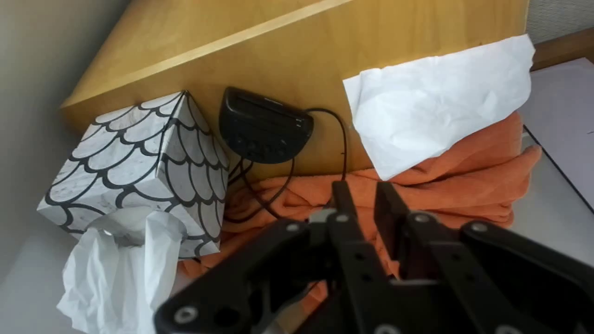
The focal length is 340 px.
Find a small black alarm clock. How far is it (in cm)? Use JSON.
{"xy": [267, 128], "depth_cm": 34.6}
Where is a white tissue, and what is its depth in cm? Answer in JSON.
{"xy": [423, 101], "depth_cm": 36.3}
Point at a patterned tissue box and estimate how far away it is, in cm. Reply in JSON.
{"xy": [147, 160], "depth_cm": 28.0}
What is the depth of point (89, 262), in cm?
26.8
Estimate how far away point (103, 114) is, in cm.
36.8
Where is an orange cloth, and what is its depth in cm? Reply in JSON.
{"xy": [465, 184], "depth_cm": 43.0}
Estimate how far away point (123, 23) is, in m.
0.504
